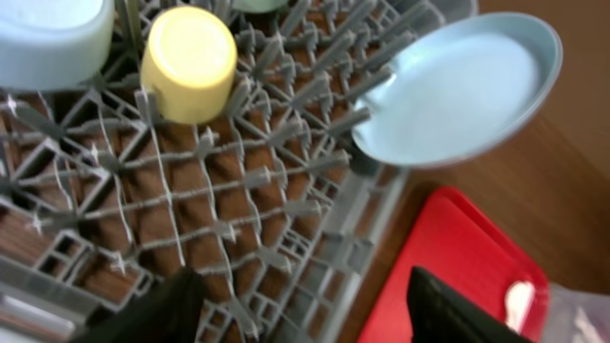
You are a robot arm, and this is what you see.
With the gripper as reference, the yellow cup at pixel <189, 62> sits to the left.
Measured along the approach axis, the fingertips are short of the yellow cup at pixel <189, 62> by 5.9 inches.
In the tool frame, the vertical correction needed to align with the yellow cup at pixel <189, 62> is 1.9 inches up.
